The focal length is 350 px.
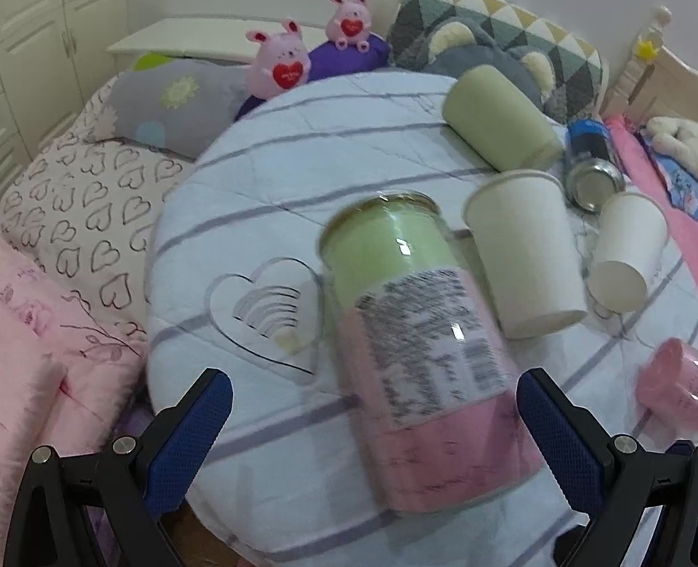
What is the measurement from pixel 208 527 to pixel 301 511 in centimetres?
4.7

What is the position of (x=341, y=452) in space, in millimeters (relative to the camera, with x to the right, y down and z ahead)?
(-5, 79, 148)

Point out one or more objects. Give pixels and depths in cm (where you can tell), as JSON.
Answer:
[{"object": "short pink translucent cup", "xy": [685, 397]}, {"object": "metal can", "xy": [593, 168], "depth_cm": 24.7}, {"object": "glass cup", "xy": [425, 358]}]

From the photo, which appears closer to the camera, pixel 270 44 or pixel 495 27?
pixel 270 44

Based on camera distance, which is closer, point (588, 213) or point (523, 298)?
point (523, 298)

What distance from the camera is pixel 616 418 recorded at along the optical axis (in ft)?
0.556

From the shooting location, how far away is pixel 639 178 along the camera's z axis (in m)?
0.677

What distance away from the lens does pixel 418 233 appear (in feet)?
0.465

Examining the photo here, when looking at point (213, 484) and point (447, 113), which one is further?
point (447, 113)

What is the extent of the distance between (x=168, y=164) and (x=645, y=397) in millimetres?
1038

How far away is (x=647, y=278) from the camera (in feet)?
0.590

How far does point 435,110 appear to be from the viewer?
0.326 meters

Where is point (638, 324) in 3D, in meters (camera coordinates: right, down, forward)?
(0.246, 0.038, 0.216)

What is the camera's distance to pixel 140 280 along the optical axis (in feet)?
2.079

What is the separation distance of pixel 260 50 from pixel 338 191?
0.426 meters

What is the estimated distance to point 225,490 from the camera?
13.0cm

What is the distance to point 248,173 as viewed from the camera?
0.232 m

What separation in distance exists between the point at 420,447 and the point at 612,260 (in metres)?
0.197
